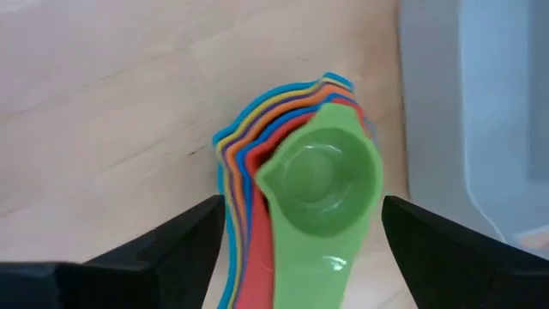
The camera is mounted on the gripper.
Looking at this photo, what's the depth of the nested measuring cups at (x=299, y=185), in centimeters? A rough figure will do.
Approx. 13 cm
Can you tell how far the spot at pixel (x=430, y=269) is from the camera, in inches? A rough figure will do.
Approx. 3 in
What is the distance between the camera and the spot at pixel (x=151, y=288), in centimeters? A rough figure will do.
Approx. 6 cm
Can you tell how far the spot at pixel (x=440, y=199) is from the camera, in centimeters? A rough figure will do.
Approx. 18 cm
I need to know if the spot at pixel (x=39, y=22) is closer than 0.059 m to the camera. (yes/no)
No
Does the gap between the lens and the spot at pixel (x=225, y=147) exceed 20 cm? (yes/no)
No
